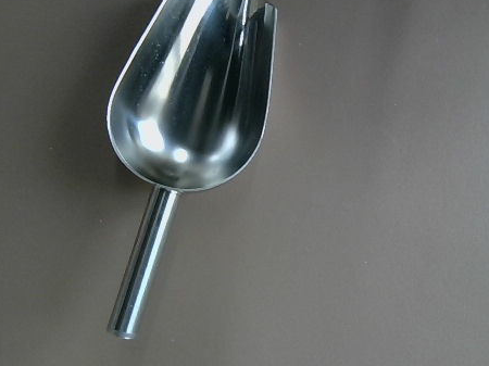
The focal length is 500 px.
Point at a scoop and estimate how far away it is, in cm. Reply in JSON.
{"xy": [187, 109], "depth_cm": 32.9}
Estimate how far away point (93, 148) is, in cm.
35.1
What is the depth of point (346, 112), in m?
0.352
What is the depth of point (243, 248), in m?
0.357
